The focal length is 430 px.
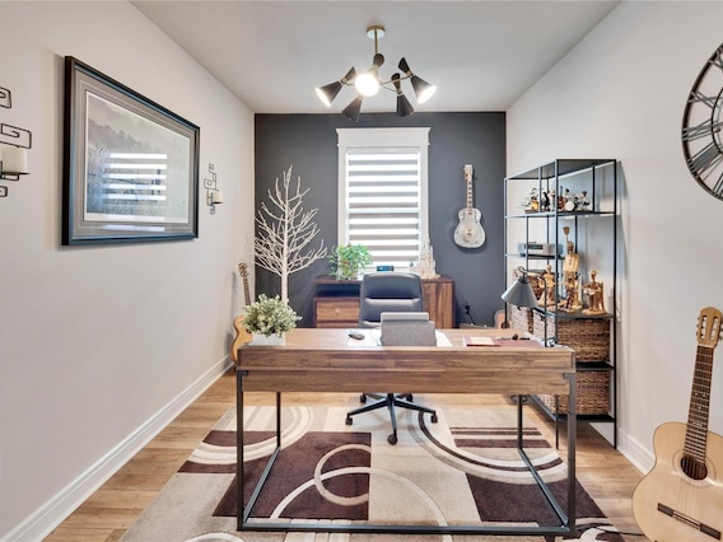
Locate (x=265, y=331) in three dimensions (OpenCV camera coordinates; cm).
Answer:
(-45, 28, 202)

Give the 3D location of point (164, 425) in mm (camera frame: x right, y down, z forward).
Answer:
(-1371, 1080, 3030)

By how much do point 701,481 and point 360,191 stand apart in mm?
3938

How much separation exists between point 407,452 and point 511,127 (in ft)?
11.9

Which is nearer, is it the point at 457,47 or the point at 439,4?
the point at 439,4

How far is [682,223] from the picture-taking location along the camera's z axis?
2.05 metres

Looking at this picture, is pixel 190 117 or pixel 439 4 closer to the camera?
pixel 439 4

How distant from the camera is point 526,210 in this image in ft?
10.9

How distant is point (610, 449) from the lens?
261 centimetres

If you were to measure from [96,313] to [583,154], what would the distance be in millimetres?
3276

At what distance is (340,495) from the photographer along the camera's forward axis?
2165mm

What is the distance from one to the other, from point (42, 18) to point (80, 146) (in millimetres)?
557

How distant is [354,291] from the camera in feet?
15.8

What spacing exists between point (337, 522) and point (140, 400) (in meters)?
1.56

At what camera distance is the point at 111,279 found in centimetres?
245

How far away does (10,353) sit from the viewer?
1.82 meters

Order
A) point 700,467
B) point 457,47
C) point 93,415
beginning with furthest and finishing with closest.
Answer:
point 457,47
point 93,415
point 700,467

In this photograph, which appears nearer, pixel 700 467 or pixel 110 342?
pixel 700 467

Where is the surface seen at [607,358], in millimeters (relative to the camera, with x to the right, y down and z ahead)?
(1605, 568, 2727)

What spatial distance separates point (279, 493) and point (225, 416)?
1.15 m

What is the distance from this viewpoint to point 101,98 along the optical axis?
2319 mm

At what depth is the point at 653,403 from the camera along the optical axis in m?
2.29

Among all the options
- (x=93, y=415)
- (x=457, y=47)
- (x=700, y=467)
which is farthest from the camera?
(x=457, y=47)
